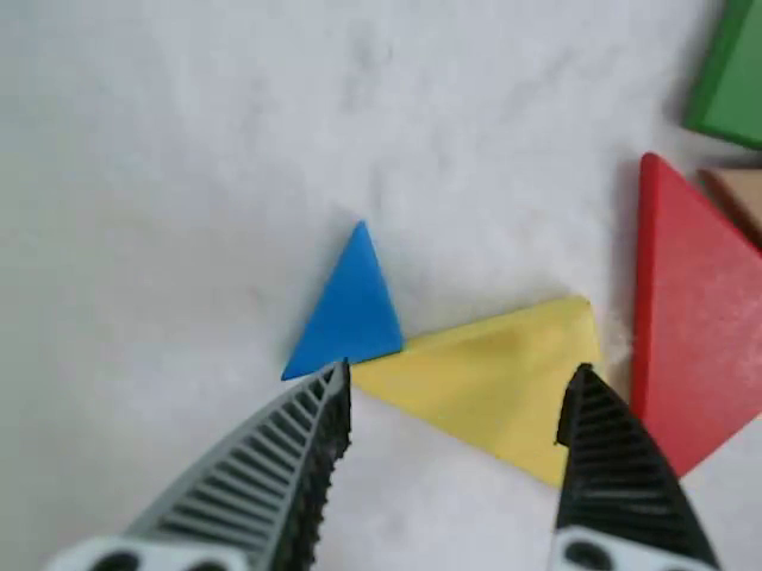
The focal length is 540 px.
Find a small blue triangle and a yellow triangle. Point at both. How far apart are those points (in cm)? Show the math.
Small blue triangle: pixel (349, 309), depth ≈ 13.6 cm
Yellow triangle: pixel (493, 363), depth ≈ 13.8 cm
Difference in the image plane ≈ 3.9 cm
Depth difference = 13.8 − 13.6 = 0.2 cm
Distance = √(difference in the image plane² + depth difference²) = √(3.9² + 0.2²) = 3.9 cm
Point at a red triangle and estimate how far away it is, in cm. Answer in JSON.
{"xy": [697, 346], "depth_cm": 13.2}
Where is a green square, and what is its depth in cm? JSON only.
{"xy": [729, 71], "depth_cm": 11.4}
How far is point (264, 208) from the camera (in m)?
0.14
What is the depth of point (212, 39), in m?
0.13
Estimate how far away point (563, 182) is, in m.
0.13
